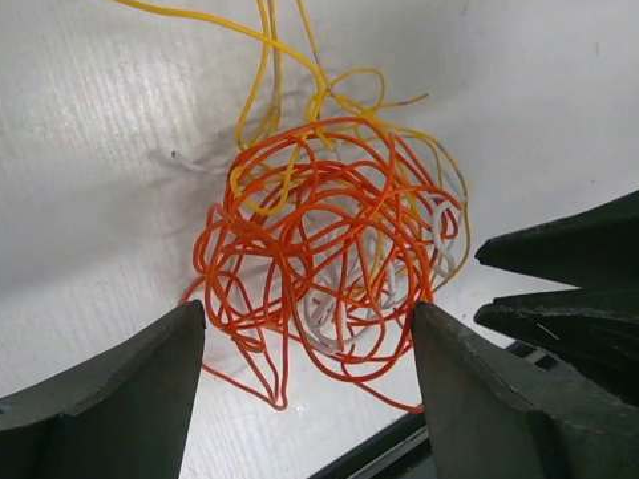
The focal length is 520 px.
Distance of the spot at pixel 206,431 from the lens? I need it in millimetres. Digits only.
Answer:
230
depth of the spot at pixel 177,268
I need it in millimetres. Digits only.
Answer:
205
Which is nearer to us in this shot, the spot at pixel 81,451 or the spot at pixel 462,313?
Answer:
spot at pixel 81,451
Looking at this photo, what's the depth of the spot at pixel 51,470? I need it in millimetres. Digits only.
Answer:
63
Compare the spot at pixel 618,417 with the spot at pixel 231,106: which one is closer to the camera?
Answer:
spot at pixel 618,417
